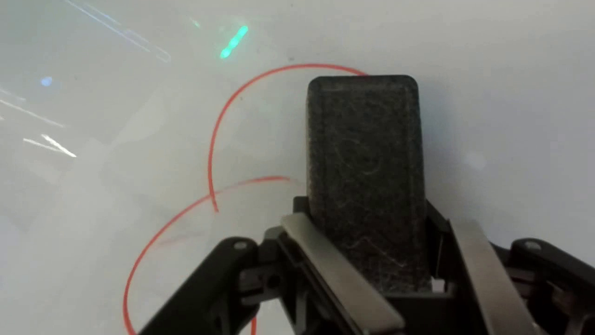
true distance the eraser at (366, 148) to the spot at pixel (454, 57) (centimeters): 9
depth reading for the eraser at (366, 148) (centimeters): 14
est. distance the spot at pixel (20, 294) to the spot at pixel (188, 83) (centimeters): 17
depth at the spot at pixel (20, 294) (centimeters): 22
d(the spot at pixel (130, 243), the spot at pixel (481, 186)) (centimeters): 20
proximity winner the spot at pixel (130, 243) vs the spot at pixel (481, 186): spot at pixel (481, 186)
